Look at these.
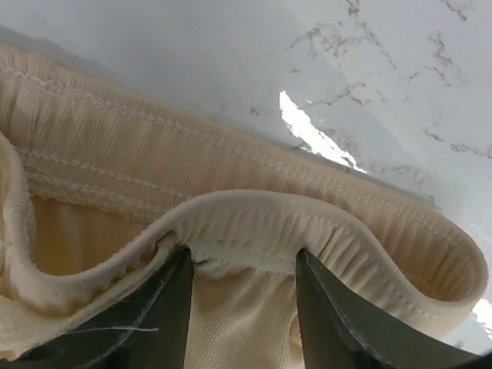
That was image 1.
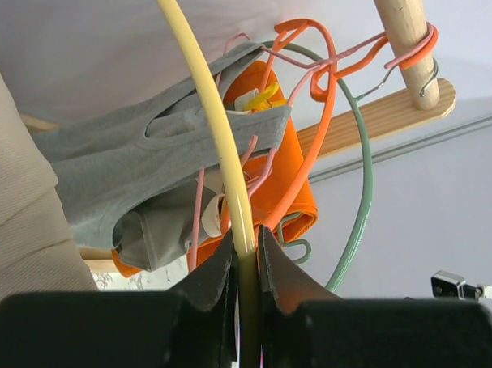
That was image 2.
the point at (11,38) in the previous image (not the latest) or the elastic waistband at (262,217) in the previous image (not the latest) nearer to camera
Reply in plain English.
The nearer one is the point at (11,38) in the previous image (not the latest).

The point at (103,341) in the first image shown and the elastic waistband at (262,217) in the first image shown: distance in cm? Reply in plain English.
7.2 cm or so.

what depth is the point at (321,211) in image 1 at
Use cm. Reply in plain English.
That's 14.4 cm.

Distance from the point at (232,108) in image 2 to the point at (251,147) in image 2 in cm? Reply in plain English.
~13.3 cm

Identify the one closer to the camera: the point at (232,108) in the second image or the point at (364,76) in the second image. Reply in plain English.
It looks like the point at (232,108) in the second image is nearer.

